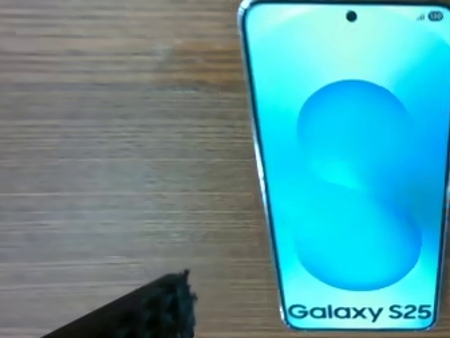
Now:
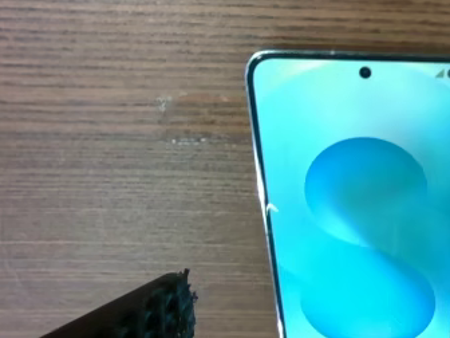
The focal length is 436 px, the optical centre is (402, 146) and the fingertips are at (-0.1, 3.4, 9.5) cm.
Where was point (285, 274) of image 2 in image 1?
[280, 219]
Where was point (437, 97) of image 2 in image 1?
[418, 39]
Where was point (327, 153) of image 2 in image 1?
[317, 96]
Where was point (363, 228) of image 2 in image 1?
[354, 172]
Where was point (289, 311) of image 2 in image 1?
[284, 256]
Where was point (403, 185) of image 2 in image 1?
[389, 128]
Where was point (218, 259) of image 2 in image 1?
[215, 207]
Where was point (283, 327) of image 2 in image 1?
[278, 273]
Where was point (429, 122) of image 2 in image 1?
[412, 64]
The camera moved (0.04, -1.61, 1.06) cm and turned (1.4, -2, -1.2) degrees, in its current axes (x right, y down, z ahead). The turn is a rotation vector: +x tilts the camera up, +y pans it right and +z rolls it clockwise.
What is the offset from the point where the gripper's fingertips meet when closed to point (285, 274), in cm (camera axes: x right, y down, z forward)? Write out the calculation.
Same point in image 1: (280, 219)
Lens distortion: small
Corrected for the turn = (280, 219) rotated by (-1.4, 2, 1.2) degrees = (294, 227)
Disparity in y = 227 - 274 = -47 px
Pixels from centre = 227 - 146 = 81 px
Depth = (focal length × move down - pixels from centre × move ahead) / disparity = (436 × (-1.61) - 81 × 1.06) / (-47) = (-701.96 - 85.86) / (-47) = -787.82 / (-47) = 16.8 cm
Right of the camera = (x - centre x) × depth / focal length = (285 - 402) × 16.8 / 436 = -4.5 cm
Down from the camera = (y - centre y) × depth / focal length = (274 - 146) × 16.8 / 436 = 4.9 cm
From the fingertips = (right, down, depth) - fingertips = (-4.5, 4.9, 16.8) - (-0.1, 3.4, 9.5) = (-4.4, 1.5, 7.3) cm
Between the fingers? no
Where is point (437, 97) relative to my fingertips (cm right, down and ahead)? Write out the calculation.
Same point in image 1: (418, 39)
Lens distortion: small
Corrected for the turn = (418, 39) rotated by (-1.4, 2, 1.2) degrees = (435, 51)
Disparity in y = 51 - 97 = -46 px
Pixels from centre = 51 - 146 = -95 px
Depth = (focal length × move down - pixels from centre × move ahead) / disparity = (436 × (-1.61) - (-95) × 1.06) / (-46) = (-701.96 - (-100.7)) / (-46) = -601.26 / (-46) = 13.1 cm
Right of the camera = (x - centre x) × depth / focal length = (437 - 402) × 13.1 / 436 = 1.1 cm
Down from the camera = (y - centre y) × depth / focal length = (97 - 146) × 13.1 / 436 = -1.5 cm
From the fingertips = (right, down, depth) - fingertips = (1.1, -1.5, 13.1) - (-0.1, 3.4, 9.5) = (1.2, -4.9, 3.6) cm
Between the fingers? no
